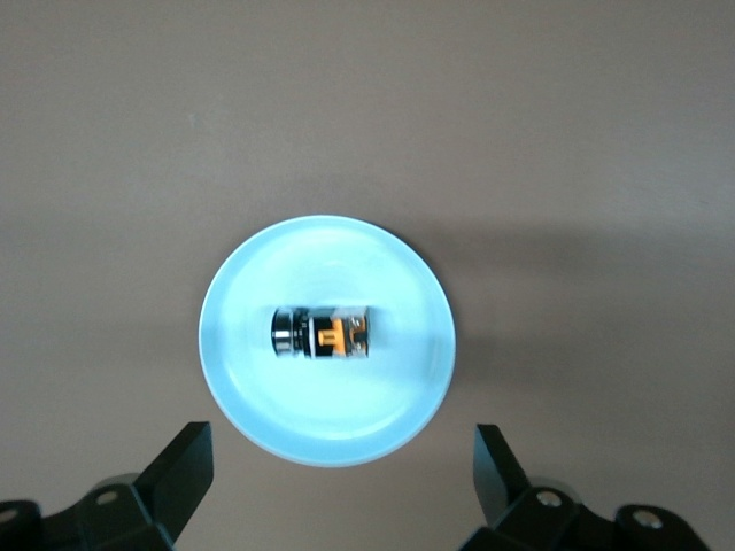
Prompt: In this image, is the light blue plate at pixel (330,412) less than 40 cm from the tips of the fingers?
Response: yes

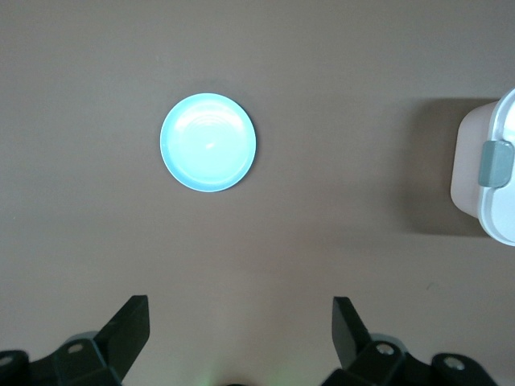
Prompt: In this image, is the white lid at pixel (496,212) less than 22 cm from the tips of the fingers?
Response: no

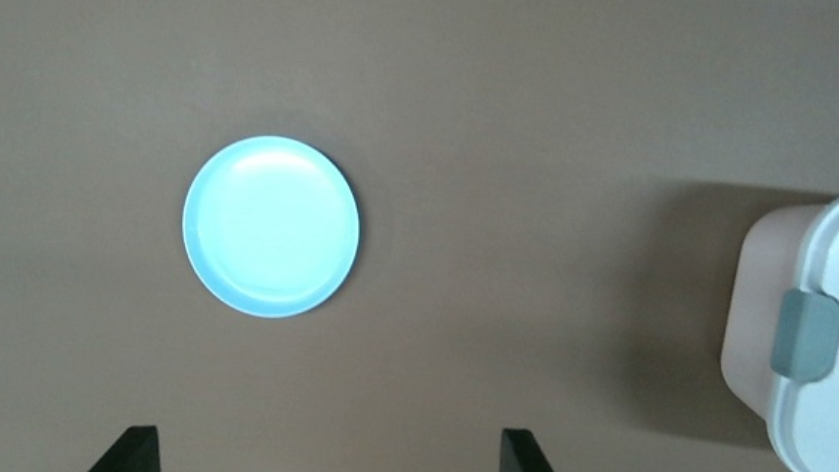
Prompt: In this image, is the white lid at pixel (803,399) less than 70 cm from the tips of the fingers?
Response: yes

